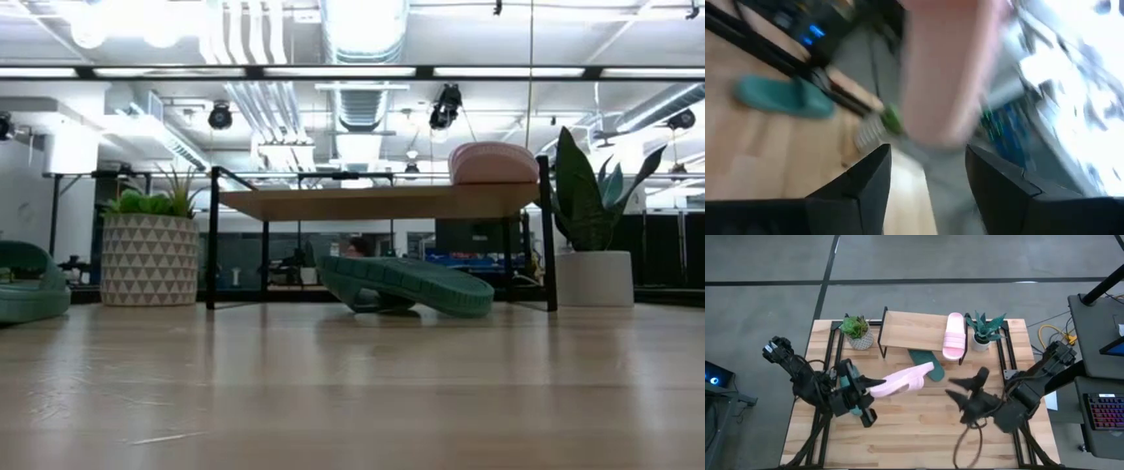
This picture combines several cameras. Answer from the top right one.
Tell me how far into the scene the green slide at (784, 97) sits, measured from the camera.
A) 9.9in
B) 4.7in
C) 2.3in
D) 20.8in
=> D
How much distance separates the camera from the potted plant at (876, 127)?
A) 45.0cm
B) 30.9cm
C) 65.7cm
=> C
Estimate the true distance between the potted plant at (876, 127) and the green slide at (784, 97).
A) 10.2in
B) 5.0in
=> A
